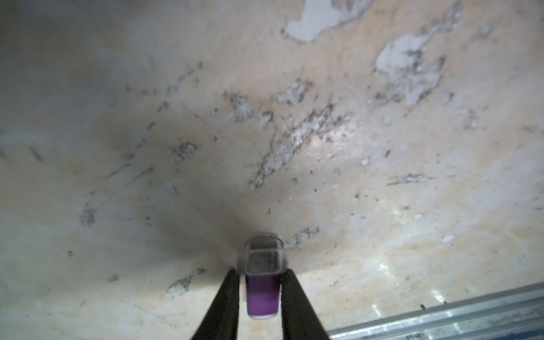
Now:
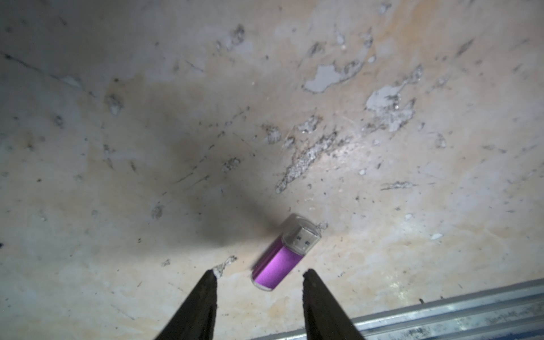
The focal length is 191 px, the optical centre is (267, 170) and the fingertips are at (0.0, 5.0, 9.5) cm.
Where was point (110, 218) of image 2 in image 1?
[21, 226]
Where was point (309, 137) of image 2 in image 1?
[294, 112]
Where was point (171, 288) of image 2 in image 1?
[125, 306]
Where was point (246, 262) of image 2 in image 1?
[217, 275]
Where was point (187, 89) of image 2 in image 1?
[98, 30]
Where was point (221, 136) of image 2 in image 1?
[163, 109]
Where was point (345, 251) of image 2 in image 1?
[339, 258]
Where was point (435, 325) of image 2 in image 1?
[434, 330]
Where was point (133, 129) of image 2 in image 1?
[22, 97]
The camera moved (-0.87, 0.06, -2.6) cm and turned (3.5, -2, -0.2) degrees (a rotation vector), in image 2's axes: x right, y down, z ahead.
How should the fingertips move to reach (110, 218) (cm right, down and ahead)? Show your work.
Match in image 1: (21, 226)
Lens distortion: small
With the camera's turn undone = (21, 226) rotated by (-3.5, 2, 0.2) degrees = (33, 235)
Disparity in x = 33 - 110 = -77 px
Pixels from centre = 33 - 267 = -234 px
Depth = (focal length · move right - pixels from centre · move ahead) / disparity = (191 · (-0.87) - (-234) · (-2.6)) / (-77) = (-166.17 - 608.4) / (-77) = -774.57 / (-77) = 10.1 cm
Right of the camera = (x - centre x) · depth / focal length = (110 - 267) · 10.1 / 191 = -8.3 cm
Down from the camera = (y - centre y) · depth / focal length = (218 - 170) · 10.1 / 191 = 2.5 cm
From the fingertips = (right, down, depth) - fingertips = (-8.3, 2.5, 10.1) - (0.0, 5.0, 9.5) = (-8.3, -2.5, 0.6) cm
Is that point where the fingertips would close? no
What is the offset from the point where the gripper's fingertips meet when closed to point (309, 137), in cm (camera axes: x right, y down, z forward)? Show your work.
Match in image 1: (294, 112)
Lens distortion: small
With the camera's turn undone = (294, 112) rotated by (-3.5, 2, 0.2) degrees = (301, 124)
Disparity in y = 124 - 137 = -13 px
Pixels from centre = 124 - 170 = -46 px
Depth = (focal length · move down - pixels from centre · move ahead) / disparity = (191 · 0.06 - (-46) · (-2.6)) / (-13) = (11.46 - 119.6) / (-13) = -108.14 / (-13) = 8.3 cm
Right of the camera = (x - centre x) · depth / focal length = (309 - 267) · 8.3 / 191 = 1.8 cm
Down from the camera = (y - centre y) · depth / focal length = (137 - 170) · 8.3 / 191 = -1.4 cm
From the fingertips = (right, down, depth) - fingertips = (1.8, -1.4, 8.3) - (0.0, 5.0, 9.5) = (1.8, -6.4, -1.2) cm
Is that point where the fingertips would close? no
